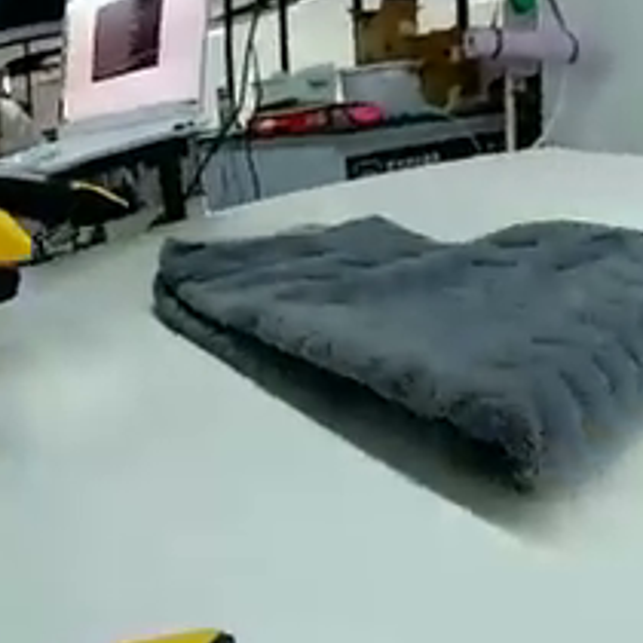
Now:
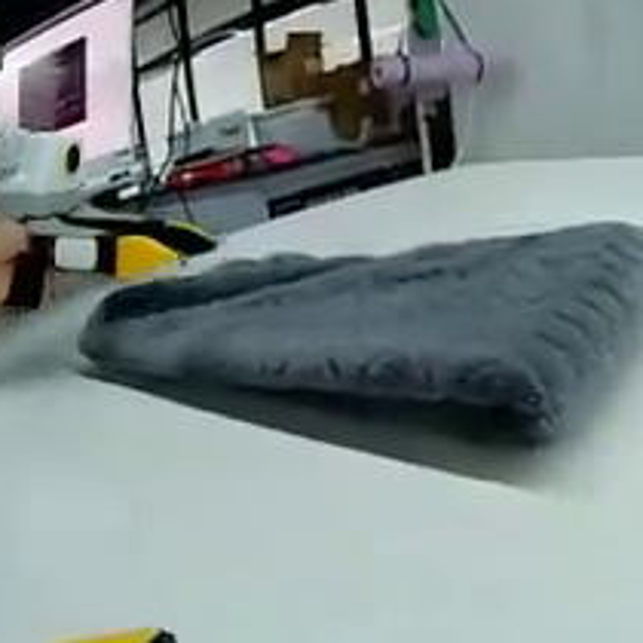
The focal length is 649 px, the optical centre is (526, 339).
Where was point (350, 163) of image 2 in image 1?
[434, 129]
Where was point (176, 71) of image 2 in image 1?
[270, 18]
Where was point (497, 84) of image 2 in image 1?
[591, 67]
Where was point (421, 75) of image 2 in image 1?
[513, 50]
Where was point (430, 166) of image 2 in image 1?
[512, 143]
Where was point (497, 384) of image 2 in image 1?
[505, 417]
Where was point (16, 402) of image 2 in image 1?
[63, 344]
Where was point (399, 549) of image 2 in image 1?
[376, 575]
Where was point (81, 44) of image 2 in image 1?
out of view
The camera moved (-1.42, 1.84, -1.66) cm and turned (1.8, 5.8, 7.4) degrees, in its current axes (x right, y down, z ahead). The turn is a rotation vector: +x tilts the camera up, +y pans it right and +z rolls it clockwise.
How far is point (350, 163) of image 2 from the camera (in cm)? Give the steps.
Match in image 1: (434, 129)
Lens distortion: too large to triangulate
Estimated depth ~ 256.3 cm
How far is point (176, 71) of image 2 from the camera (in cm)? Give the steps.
Match in image 1: (270, 18)
Lens distortion: too large to triangulate
Estimated depth ~ 468.6 cm
